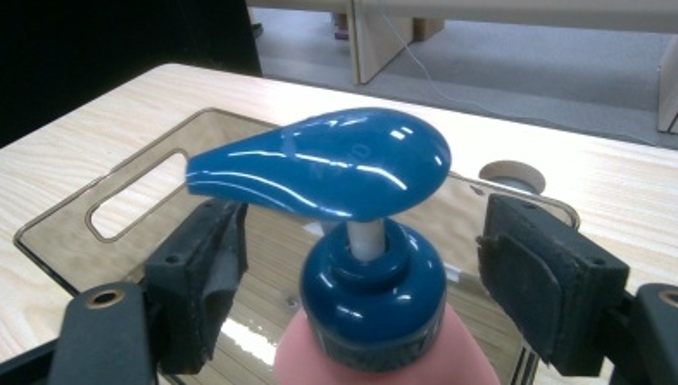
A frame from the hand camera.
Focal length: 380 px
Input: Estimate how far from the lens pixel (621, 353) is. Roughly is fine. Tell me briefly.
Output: Maybe 0.07 m.
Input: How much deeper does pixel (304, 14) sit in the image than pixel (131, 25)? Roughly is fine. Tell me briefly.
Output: by 1.69 m
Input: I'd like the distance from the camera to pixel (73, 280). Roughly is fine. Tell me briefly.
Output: 0.24 m, roughly.
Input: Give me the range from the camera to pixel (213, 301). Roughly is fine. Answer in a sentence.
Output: The camera is 0.08 m from pixel (213, 301).
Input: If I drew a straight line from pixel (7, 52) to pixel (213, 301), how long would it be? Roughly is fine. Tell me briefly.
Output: Looks like 1.14 m.
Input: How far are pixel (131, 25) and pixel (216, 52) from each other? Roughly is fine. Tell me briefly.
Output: Around 0.32 m, point to point.
